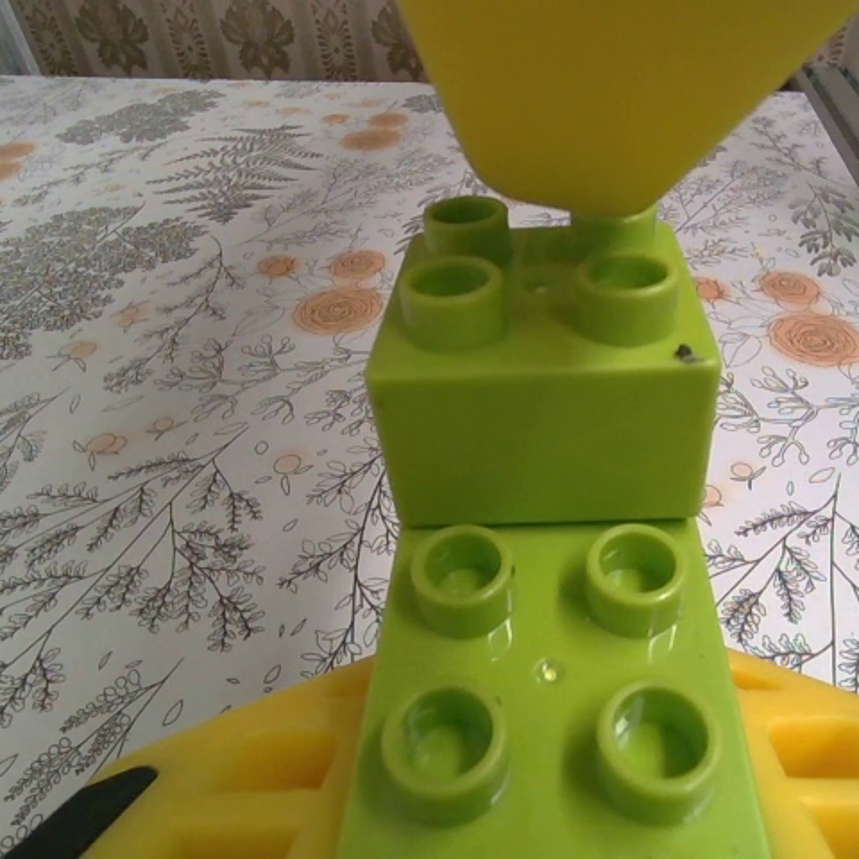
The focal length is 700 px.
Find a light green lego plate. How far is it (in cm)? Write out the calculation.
Position in the image: (552, 705)
Opposite edges: (371, 689), (734, 689)
Apparent span = 734 - 371 = 363 px
Actual span: about 3.0 cm
Depth = focal length * actual span / apparent span = 700 * 3.0 / 363 = 5.8 cm
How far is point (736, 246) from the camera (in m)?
0.345
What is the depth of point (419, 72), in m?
0.621
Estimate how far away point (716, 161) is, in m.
0.429
